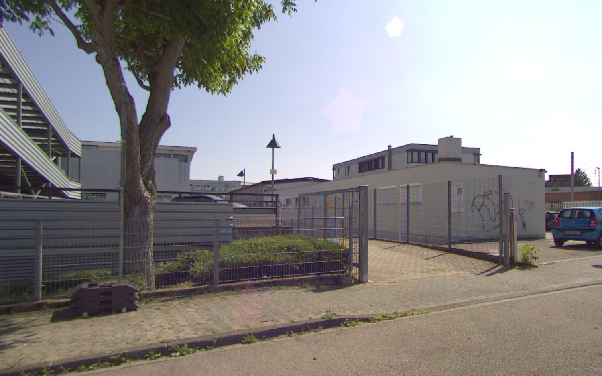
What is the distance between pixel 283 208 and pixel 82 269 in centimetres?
3311

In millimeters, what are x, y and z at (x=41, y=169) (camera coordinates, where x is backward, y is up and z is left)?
(-20564, 877, 13149)

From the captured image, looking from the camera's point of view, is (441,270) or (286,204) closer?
(441,270)

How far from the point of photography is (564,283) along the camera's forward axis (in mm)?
7725

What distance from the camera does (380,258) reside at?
1073 cm

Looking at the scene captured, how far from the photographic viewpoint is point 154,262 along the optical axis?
10098mm

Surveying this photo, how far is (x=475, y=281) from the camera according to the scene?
7.98 metres

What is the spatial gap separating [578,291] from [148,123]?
8864 millimetres

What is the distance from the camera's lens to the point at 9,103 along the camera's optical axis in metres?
20.1

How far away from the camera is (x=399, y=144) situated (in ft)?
201

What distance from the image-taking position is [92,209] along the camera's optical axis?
997 cm

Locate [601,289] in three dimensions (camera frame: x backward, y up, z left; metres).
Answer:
(-7.05, -1.81, -5.54)

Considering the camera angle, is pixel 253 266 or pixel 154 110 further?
pixel 154 110

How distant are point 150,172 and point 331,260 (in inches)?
167

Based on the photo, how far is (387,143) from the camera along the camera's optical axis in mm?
64142

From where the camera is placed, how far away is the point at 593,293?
270 inches

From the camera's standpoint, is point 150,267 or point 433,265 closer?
point 150,267

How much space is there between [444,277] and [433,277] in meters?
0.23

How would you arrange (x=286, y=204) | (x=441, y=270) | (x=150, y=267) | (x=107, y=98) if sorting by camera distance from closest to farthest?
1. (x=107, y=98)
2. (x=150, y=267)
3. (x=441, y=270)
4. (x=286, y=204)

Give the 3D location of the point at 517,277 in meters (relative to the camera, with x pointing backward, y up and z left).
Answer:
(-8.27, -1.85, -4.65)

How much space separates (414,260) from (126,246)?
7.01m

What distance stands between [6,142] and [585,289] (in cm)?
1918

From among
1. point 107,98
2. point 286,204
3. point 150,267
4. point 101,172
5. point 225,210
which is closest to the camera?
point 107,98
